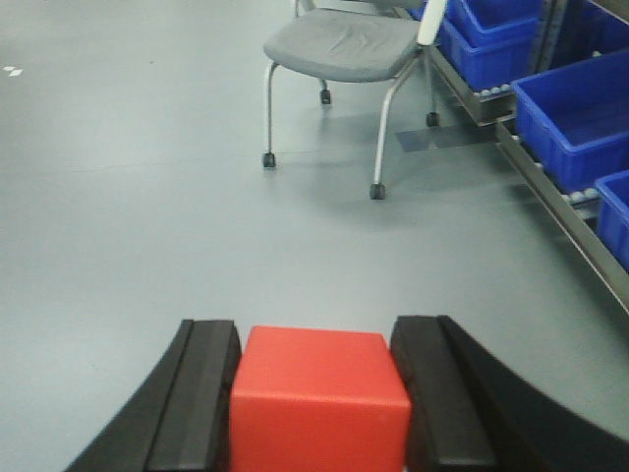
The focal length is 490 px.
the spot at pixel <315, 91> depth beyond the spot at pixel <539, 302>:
3ft.
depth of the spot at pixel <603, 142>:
4ft.
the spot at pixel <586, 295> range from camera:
4ft.
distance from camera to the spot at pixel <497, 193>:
5ft.
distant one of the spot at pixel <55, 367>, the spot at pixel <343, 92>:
The spot at pixel <343, 92>.
